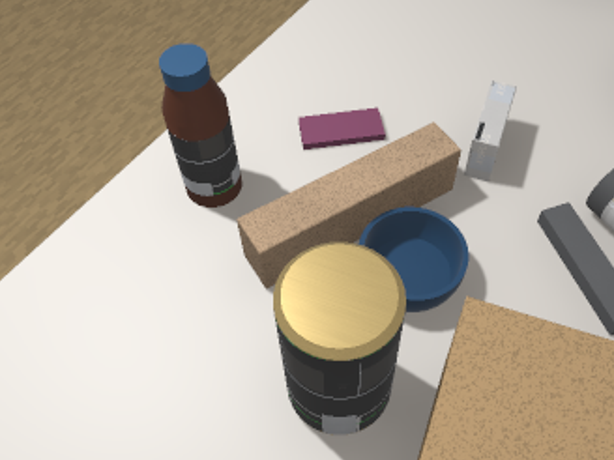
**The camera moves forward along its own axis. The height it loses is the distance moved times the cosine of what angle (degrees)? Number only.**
34

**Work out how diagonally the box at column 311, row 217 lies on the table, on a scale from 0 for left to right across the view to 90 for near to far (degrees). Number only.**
31

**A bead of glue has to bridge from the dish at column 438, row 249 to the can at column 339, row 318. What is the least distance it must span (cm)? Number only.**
2.7

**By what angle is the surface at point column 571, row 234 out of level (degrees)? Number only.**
1

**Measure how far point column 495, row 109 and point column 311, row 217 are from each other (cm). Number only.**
17.1

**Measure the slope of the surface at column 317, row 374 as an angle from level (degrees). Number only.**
90

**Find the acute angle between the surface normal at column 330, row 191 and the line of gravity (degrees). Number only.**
0

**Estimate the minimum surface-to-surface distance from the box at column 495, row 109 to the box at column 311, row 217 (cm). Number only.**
1.6

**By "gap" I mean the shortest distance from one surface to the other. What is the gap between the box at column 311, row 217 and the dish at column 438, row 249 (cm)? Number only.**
0.6

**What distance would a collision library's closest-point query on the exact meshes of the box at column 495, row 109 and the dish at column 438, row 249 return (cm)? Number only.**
6.3

